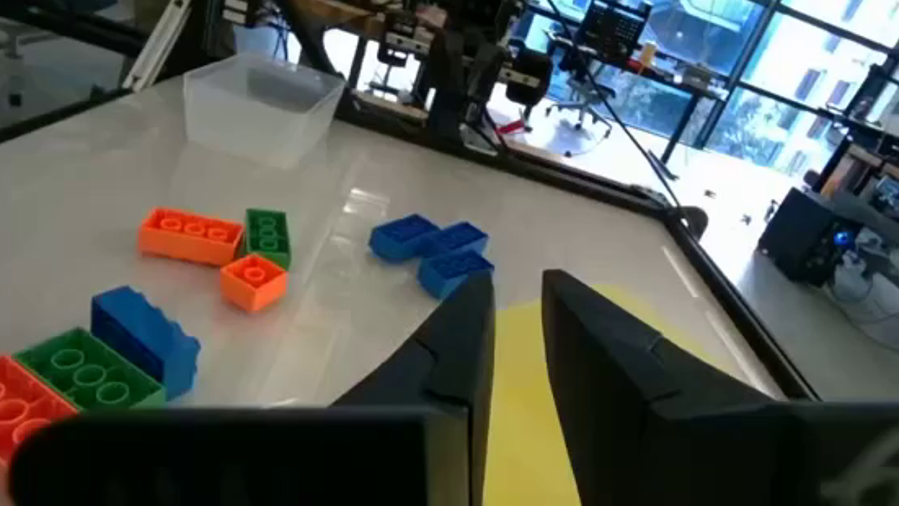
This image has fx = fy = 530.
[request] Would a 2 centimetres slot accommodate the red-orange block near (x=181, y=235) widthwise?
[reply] no
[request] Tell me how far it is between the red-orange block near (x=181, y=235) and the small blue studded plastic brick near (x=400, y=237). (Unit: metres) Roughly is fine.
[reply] 0.17
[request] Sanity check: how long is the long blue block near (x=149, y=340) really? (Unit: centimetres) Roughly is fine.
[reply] 7
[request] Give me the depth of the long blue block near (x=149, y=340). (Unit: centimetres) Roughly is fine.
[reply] 27
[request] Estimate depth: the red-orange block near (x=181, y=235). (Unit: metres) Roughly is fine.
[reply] 0.37
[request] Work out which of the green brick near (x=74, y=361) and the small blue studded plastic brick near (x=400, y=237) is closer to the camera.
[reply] green brick
